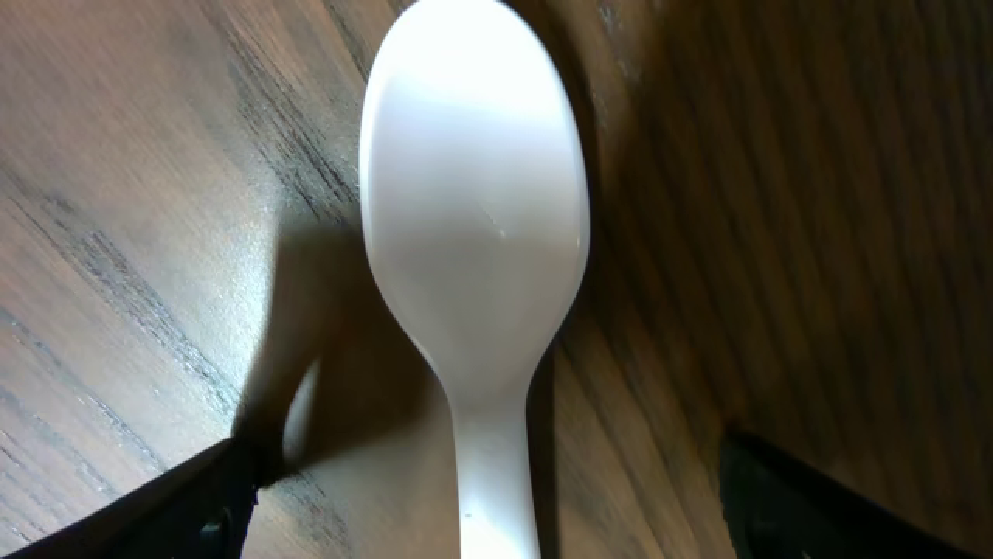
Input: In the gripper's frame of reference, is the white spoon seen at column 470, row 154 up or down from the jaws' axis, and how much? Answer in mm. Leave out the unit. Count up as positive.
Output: 56
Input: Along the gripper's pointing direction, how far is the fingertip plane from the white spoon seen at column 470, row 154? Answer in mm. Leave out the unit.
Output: 5
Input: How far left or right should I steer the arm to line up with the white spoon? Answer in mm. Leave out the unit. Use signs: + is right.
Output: -3
